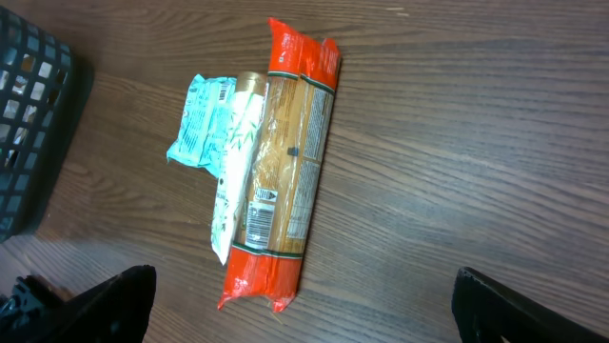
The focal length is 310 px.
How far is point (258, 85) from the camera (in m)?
0.35
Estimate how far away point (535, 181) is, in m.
0.27
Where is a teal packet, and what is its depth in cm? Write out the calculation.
Pixel: (197, 147)
Endpoints: (192, 166), (212, 78)
Size in pixels = sqrt((212 - 192)**2 + (166 - 78)**2) = 90 px
True size ~ 11.9 cm
Distance = focal length * true size / size in pixels = 310 * 11.9 / 90 = 41.0 cm
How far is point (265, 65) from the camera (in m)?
0.40
